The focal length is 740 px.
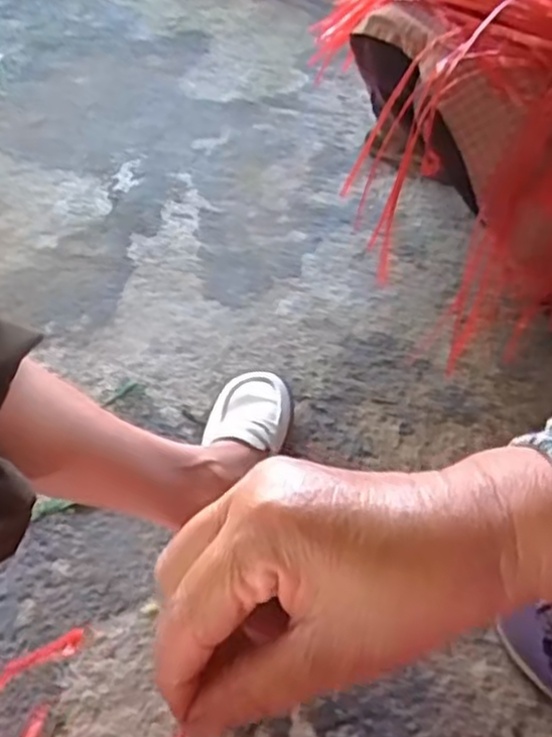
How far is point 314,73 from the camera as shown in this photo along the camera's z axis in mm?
1159

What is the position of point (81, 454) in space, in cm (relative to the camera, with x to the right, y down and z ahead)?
(-15.2, 6.6, 57.6)

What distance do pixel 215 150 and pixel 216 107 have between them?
0.100 meters

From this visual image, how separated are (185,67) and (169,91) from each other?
7.2 centimetres

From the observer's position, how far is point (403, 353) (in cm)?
86.4

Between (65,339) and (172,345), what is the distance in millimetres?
130

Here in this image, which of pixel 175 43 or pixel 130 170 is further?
pixel 175 43

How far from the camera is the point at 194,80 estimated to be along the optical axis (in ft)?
3.814

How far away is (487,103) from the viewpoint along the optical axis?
590 millimetres

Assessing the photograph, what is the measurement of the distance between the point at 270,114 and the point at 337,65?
6.06 inches

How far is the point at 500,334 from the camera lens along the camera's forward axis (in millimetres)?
883

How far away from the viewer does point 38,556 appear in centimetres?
72.5

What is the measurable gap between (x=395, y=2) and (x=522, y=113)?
161 millimetres

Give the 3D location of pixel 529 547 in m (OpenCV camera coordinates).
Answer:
(0.079, 0.055, 0.246)

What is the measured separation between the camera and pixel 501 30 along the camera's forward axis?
568mm

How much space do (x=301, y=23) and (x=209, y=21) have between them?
0.170 meters

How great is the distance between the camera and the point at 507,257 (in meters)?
0.690

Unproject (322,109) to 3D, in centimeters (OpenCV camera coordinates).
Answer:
(7.4, -40.4, 111.9)

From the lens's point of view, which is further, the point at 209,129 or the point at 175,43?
the point at 175,43

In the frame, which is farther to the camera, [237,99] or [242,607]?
[237,99]

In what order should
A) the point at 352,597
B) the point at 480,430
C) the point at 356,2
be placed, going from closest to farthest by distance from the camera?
1. the point at 352,597
2. the point at 356,2
3. the point at 480,430

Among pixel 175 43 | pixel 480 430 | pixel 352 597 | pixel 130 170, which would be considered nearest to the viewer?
pixel 352 597

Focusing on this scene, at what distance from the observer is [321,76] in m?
1.158
